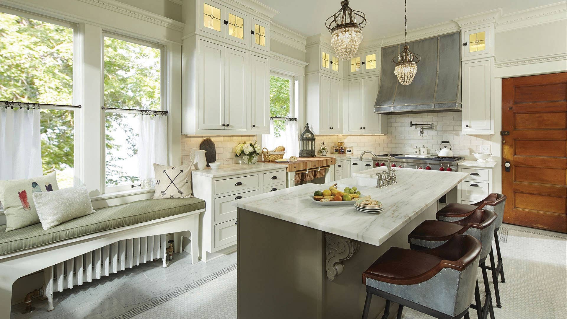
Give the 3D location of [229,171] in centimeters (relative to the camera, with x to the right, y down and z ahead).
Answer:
(-64, 14, 343)

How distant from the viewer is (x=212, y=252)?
131 inches

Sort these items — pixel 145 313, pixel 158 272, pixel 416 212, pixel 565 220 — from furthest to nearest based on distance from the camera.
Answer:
pixel 565 220
pixel 158 272
pixel 145 313
pixel 416 212

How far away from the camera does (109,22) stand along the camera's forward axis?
2973 millimetres

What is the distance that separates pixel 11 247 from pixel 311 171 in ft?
11.9

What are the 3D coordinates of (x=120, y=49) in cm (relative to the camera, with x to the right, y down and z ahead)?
(-179, -120, 318)

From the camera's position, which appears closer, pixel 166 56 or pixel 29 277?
pixel 29 277

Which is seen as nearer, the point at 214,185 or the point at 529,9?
the point at 214,185

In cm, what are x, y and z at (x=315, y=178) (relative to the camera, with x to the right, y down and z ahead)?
(56, 33, 504)

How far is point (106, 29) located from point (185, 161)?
165 centimetres

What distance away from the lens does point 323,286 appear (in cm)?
159

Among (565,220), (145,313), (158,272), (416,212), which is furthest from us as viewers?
(565,220)

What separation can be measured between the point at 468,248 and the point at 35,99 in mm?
3495

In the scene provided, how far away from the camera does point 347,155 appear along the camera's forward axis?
6.03 metres

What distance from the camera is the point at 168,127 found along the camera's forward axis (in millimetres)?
3539

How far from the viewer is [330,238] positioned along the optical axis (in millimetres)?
1567

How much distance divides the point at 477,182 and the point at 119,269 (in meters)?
4.86

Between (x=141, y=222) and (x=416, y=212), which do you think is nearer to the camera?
(x=416, y=212)

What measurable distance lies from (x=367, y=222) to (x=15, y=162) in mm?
2928

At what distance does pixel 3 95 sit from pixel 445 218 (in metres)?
3.95

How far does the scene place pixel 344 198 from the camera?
1920 mm

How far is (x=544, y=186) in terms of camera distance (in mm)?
4375

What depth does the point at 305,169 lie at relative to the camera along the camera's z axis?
14.9ft
